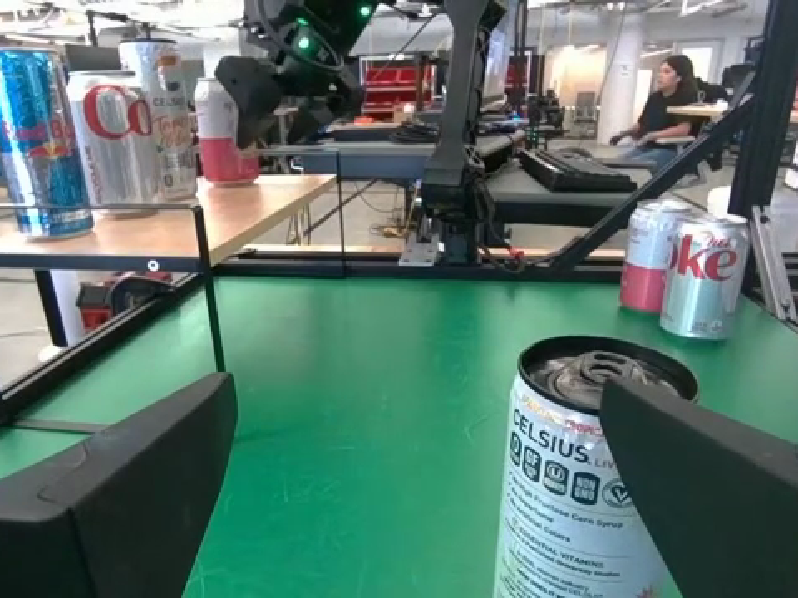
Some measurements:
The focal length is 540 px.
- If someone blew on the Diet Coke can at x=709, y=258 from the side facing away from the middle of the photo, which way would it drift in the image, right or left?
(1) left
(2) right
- (1) left
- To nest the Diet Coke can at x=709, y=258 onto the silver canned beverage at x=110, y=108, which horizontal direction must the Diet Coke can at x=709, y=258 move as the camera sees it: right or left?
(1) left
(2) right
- (1) left
